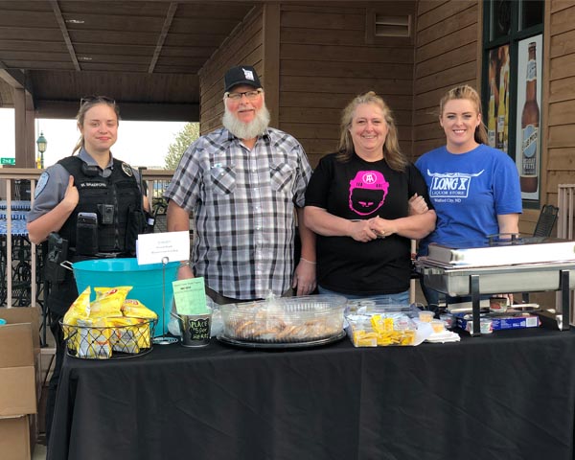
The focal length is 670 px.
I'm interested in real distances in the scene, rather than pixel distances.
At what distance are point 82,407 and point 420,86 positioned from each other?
6062 mm

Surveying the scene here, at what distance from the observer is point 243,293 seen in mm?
2451

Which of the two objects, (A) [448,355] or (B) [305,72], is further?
(B) [305,72]

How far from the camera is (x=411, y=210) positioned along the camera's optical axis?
2.38 m

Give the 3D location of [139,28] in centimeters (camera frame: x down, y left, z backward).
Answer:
(-255, 187, -844)

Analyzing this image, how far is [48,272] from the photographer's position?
2.26m

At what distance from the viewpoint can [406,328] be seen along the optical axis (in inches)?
73.5

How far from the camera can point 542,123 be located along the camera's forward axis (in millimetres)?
4875

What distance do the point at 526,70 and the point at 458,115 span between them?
10.2 ft

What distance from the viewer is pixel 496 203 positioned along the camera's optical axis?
2424 millimetres

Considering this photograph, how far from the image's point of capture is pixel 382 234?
225cm

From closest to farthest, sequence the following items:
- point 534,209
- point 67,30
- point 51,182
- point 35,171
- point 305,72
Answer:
point 51,182 < point 35,171 < point 534,209 < point 305,72 < point 67,30

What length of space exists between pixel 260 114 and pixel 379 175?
0.49 metres

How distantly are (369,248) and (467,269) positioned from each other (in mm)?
433

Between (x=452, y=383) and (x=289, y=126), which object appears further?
(x=289, y=126)

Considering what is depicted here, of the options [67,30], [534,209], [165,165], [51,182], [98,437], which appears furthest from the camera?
[165,165]

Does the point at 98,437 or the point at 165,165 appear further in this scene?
the point at 165,165

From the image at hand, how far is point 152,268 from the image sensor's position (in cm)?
189

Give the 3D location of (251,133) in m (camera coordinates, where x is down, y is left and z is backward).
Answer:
(-0.35, 0.13, -2.40)

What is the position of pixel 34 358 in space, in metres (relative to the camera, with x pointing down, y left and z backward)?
(0.50, 0.99, -2.60)

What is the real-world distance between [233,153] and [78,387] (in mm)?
1072

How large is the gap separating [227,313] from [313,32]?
5.67 metres

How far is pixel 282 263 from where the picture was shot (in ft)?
8.08
